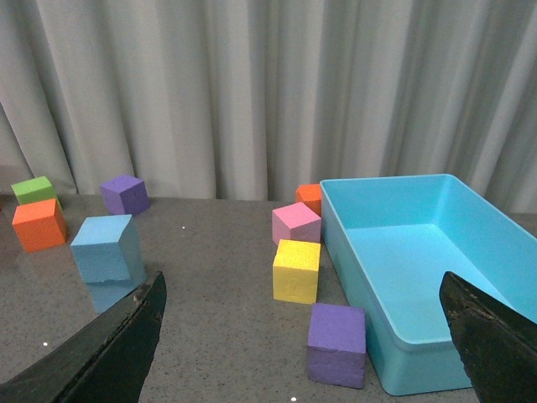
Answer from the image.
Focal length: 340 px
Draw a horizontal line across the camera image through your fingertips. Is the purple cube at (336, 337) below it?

yes

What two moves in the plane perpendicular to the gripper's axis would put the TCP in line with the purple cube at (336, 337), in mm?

61 millimeters to the right, then 217 millimeters down

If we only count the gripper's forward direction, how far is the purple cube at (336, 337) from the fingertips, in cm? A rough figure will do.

15 centimeters

